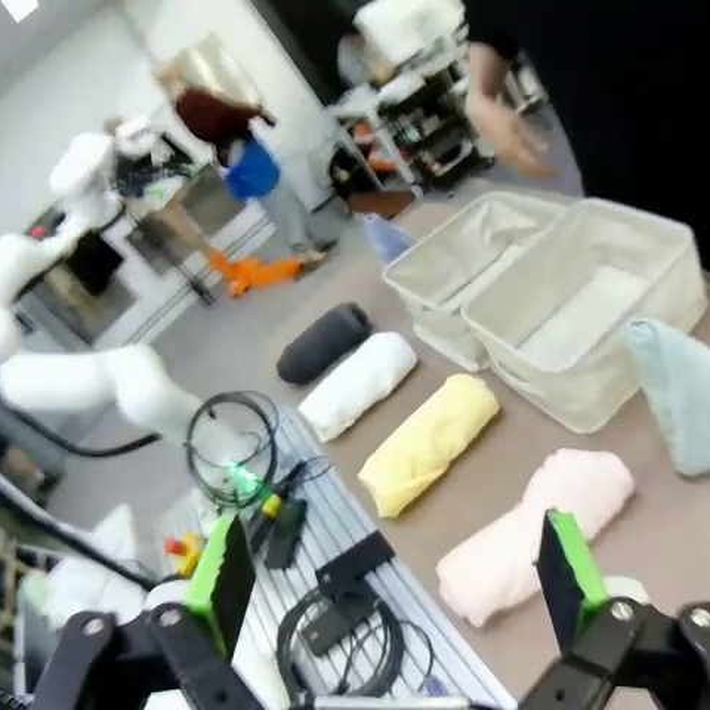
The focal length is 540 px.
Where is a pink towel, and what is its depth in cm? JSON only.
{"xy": [485, 576], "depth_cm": 53.1}
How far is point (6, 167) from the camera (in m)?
3.189
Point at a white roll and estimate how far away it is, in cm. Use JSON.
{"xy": [372, 373], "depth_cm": 88.0}
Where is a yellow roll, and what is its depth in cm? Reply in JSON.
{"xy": [440, 429], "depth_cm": 71.7}
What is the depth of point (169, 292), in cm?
421.9
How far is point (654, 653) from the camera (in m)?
0.097
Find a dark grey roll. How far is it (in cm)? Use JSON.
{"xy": [345, 326], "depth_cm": 103.5}
